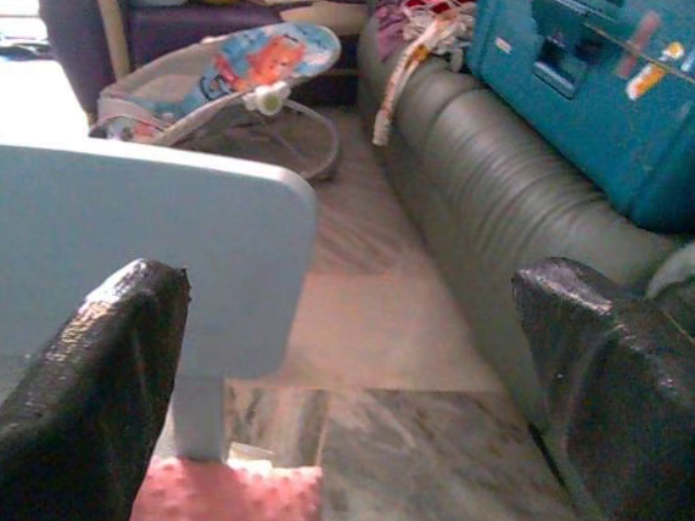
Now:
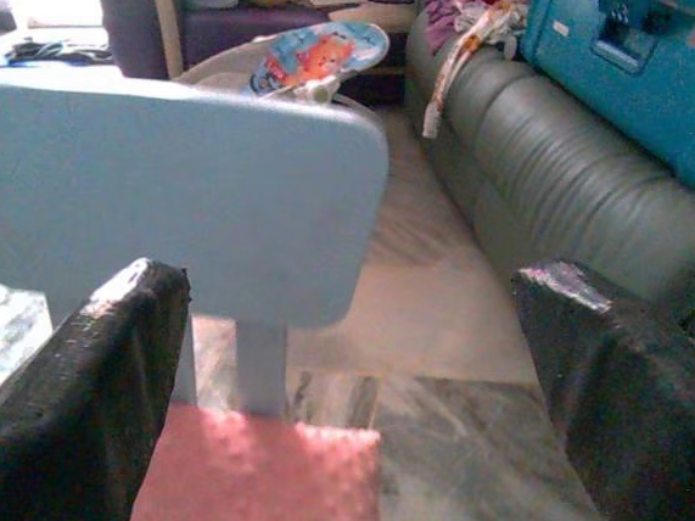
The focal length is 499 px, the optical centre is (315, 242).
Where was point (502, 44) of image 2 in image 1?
[449, 55]
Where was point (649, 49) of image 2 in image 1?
[582, 74]
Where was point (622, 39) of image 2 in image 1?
[558, 62]
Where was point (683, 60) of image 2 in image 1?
[612, 88]
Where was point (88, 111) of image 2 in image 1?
out of view
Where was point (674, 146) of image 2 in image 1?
[606, 170]
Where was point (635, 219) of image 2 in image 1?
[570, 241]
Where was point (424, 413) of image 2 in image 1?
[374, 425]
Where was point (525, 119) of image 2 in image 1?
[470, 134]
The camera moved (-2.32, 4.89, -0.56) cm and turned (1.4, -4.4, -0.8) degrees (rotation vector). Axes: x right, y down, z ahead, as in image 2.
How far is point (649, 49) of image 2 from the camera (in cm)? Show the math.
Match in image 1: (582, 74)
Lens distortion: small
Without the rotation = (582, 74) rotated by (-1.4, 4.4, 0.8) degrees = (633, 84)
Parallax in y = 84 - 49 = 35 px
Pixels from centre = 84 - 242 = -158 px
Depth = (focal length · move down - pixels from centre · move ahead) / parallax = (499 · 4.89 - (-158) · (-0.56)) / 35 = (2440.11 - 88.48) / 35 = 2351.63 / 35 = 67.2 cm
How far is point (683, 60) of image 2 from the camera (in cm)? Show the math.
Match in image 1: (612, 88)
Lens distortion: small
Without the rotation = (612, 88) rotated by (-1.4, 4.4, 0.8) degrees = (666, 98)
Parallax in y = 98 - 60 = 38 px
Pixels from centre = 98 - 242 = -144 px
Depth = (focal length · move down - pixels from centre · move ahead) / parallax = (499 · 4.89 - (-144) · (-0.56)) / 38 = (2440.11 - 80.64) / 38 = 2359.47 / 38 = 62.1 cm
